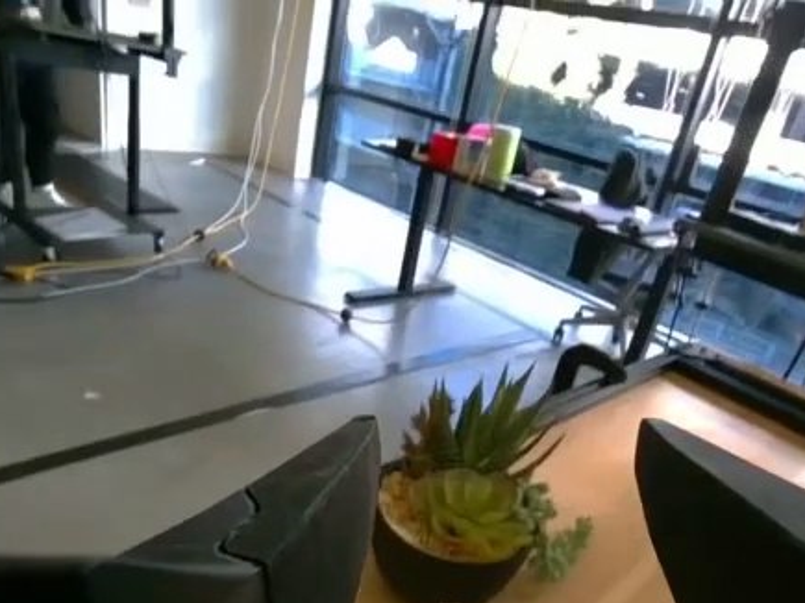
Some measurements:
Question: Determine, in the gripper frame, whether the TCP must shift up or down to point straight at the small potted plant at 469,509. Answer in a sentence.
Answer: In the gripper's own frame, the vertical direction toward the small potted plant at 469,509 is down.

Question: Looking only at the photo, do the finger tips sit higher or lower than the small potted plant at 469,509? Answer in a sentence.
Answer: The finger tips are higher in the photo.

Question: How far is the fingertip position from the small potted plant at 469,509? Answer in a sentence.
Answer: Measured at the fingertips, my distance to the small potted plant at 469,509 is 9.2 in.

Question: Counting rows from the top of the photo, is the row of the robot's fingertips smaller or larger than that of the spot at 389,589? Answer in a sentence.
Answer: The row number is smaller for the robot's fingertips.

